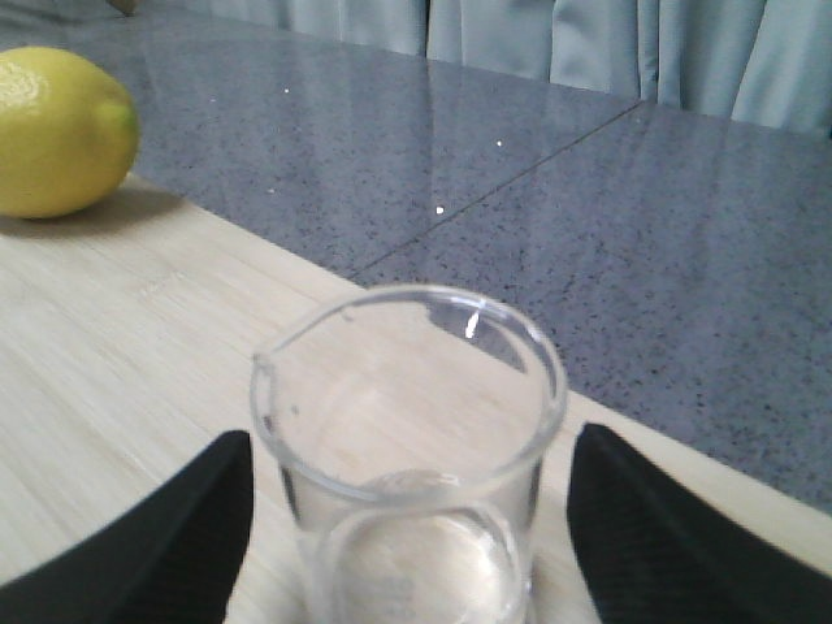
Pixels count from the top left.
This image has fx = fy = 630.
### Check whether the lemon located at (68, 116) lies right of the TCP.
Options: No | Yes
No

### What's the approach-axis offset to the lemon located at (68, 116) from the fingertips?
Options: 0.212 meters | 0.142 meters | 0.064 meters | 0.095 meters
0.142 meters

